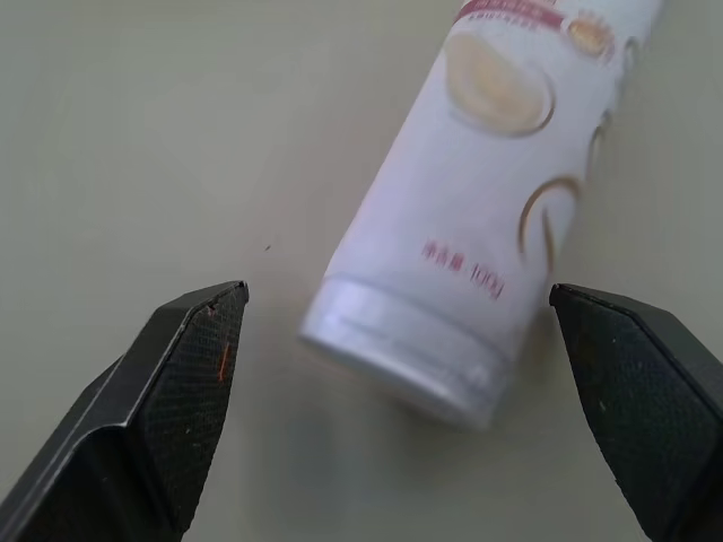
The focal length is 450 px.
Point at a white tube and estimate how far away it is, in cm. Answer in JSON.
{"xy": [481, 192], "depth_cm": 9.1}
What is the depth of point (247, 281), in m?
0.11
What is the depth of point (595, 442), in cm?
8.0
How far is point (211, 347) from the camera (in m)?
0.08
